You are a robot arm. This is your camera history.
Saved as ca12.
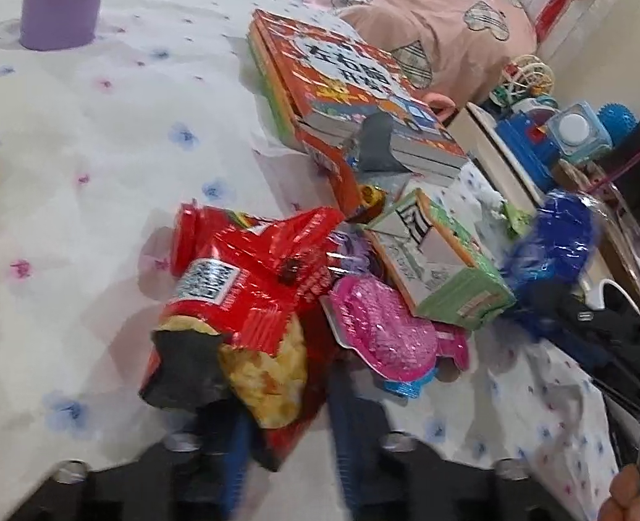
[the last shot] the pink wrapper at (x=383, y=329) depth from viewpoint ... 13.2 cm
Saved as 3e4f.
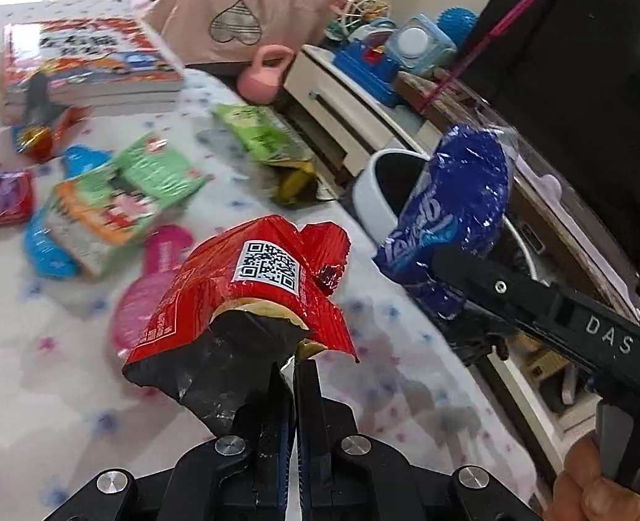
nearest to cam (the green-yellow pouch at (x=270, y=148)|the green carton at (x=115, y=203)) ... the green carton
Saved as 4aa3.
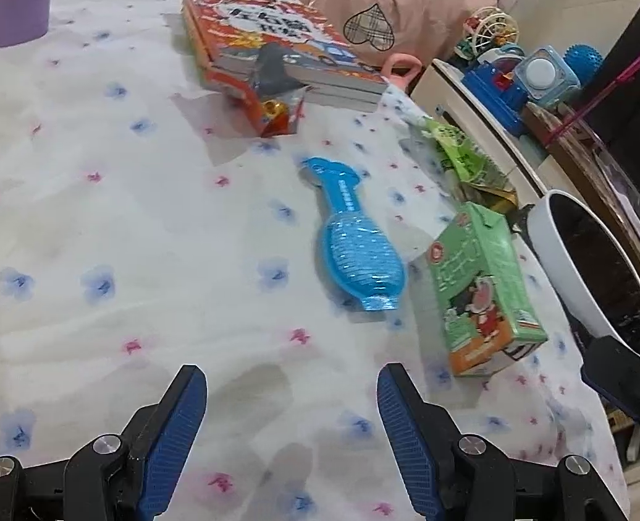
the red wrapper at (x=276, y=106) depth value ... 21.3 cm
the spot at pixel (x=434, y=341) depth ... 19.6 cm
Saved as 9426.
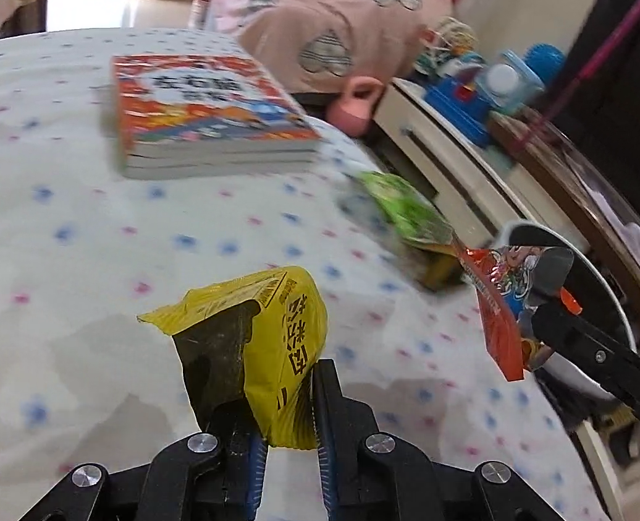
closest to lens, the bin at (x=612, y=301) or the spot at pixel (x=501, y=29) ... the bin at (x=612, y=301)
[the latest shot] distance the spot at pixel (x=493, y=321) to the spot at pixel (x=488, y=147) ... 115.7 cm
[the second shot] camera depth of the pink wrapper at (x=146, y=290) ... 17.2 cm
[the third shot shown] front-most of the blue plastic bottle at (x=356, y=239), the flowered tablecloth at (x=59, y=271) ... the flowered tablecloth
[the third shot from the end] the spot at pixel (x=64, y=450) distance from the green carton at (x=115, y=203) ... 11.9 cm
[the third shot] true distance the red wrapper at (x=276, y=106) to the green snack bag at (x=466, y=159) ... 17.6 cm
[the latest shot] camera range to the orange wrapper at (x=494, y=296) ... 14.5 cm
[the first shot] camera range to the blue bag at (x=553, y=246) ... 21.3 cm
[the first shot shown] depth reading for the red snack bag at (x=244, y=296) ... 9.5 cm
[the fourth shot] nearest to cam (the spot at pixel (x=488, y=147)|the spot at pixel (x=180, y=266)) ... the spot at pixel (x=180, y=266)
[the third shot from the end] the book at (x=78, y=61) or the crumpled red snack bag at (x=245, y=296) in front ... the crumpled red snack bag
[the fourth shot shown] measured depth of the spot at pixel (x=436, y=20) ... 125.0 cm
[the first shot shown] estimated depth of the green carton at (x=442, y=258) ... 14.6 cm
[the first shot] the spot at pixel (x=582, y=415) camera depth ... 21.7 cm
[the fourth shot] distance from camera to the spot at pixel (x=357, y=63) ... 133.4 cm
